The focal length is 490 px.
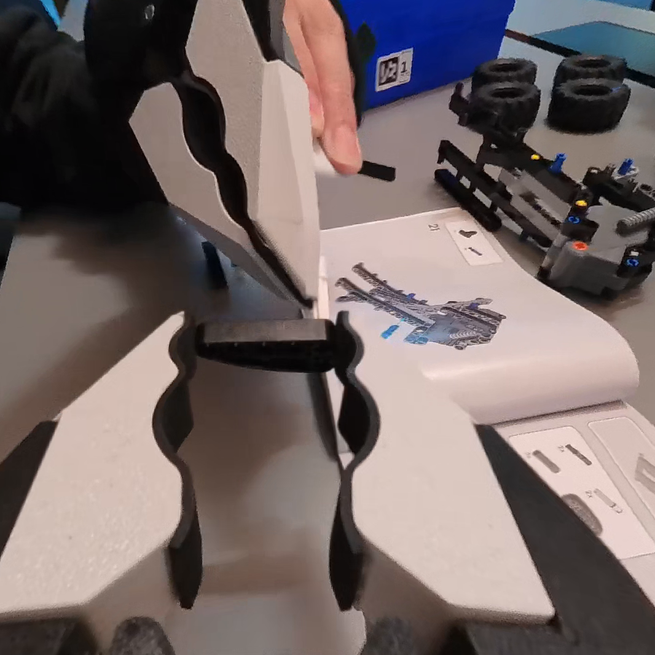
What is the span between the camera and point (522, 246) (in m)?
0.331

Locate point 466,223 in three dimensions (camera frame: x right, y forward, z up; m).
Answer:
(0.089, 0.353, 0.067)

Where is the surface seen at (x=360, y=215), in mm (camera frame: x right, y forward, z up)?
(20, 372, 79)

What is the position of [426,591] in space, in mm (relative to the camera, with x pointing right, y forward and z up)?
(12, 64, -35)

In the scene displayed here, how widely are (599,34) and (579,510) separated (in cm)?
64.1

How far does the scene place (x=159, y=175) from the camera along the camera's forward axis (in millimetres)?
171

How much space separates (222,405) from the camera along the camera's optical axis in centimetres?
23.9

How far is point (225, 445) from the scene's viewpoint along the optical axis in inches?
8.68

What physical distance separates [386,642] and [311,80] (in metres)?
0.170

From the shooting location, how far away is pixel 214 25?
0.152 meters

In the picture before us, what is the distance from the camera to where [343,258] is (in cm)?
33.0

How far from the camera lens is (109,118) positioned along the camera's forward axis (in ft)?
0.628

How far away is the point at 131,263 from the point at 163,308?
0.063 meters

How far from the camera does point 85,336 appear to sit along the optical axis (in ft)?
0.926

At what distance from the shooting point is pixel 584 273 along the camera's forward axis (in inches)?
10.91
